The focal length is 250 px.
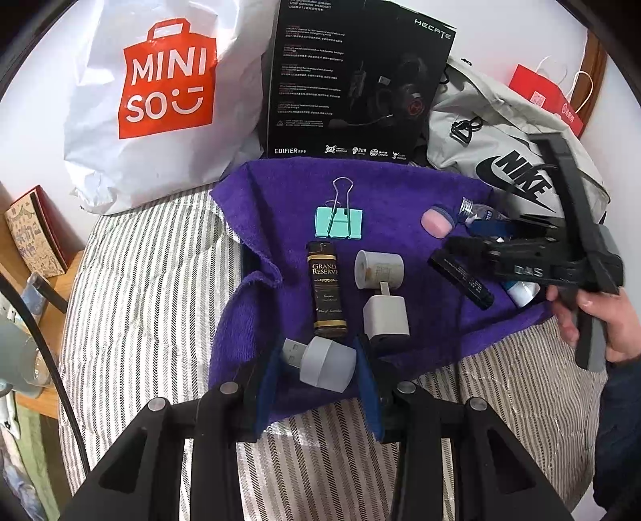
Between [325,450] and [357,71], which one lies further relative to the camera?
[357,71]

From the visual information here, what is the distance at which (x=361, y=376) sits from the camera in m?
0.097

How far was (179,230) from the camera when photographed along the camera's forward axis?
21.0 centimetres

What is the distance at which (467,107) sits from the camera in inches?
9.16

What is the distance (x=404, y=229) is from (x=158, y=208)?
266 mm

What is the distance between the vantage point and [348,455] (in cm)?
12.9

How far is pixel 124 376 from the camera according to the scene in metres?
0.131

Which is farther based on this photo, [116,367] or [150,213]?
[150,213]

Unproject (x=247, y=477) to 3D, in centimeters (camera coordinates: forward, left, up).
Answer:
(11.2, 4.3, -12.5)

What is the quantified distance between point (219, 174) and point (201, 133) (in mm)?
63

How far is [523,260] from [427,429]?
14.5 cm

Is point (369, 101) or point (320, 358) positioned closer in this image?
point (320, 358)

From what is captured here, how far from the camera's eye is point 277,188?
0.226 metres

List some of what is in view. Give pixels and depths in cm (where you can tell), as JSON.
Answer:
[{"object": "black headset box", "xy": [352, 76], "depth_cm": 20.4}, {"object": "dark miniature bottle", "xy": [326, 291], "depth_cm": 17.7}, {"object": "striped bed", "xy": [140, 281], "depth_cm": 17.6}, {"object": "white Miniso bag", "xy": [160, 80]}, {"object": "grey Nike bag", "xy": [508, 156], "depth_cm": 23.5}, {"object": "mint binder clip", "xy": [339, 221], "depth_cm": 21.3}]

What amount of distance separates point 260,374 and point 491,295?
222 millimetres

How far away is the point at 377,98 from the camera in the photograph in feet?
0.758

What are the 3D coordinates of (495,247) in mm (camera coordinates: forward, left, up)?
(148, -134, 23)

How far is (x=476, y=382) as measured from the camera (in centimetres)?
16.3
